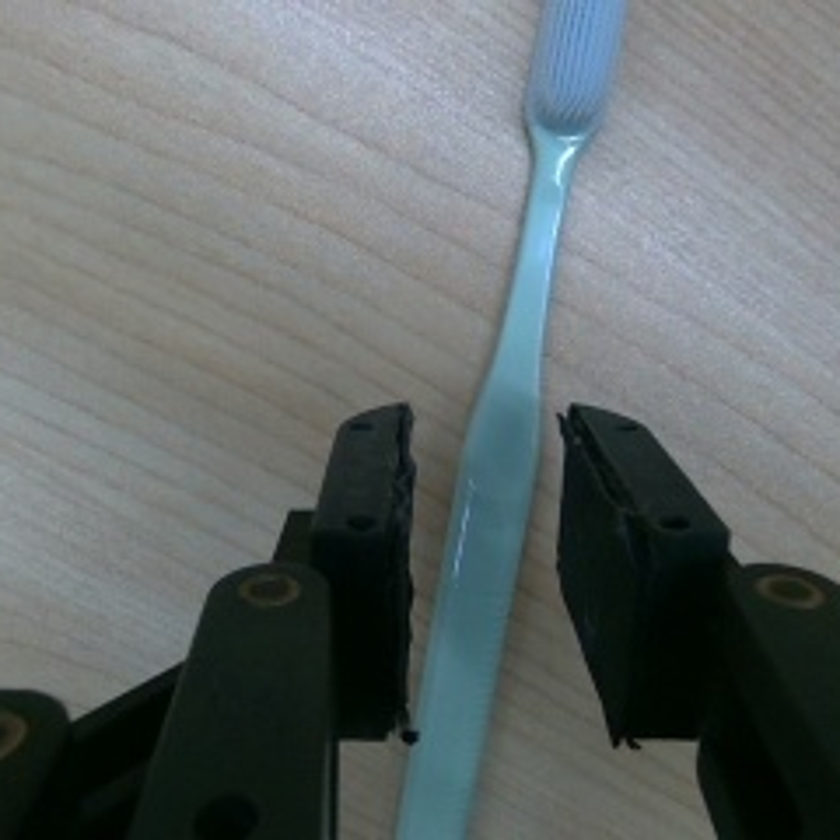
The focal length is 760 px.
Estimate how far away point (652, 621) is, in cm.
7.0
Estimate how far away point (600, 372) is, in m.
0.13
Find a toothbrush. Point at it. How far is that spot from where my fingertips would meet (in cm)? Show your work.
Where the fingertips would meet: pixel (482, 464), depth ≈ 11.2 cm
Toothbrush: pixel (505, 474), depth ≈ 12.9 cm
Forward = object depth − fingertip depth = 12.9 − 11.2 = 1.7 cm
Right of the fingertips ≈ 0.5 cm
Down from the fingertips ≈ 0.3 cm
Straight-line distance = √(forward² + right² + down²) = √(1.7² + 0.5² + 0.3²) = 1.8 cm
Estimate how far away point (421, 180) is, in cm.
12.4
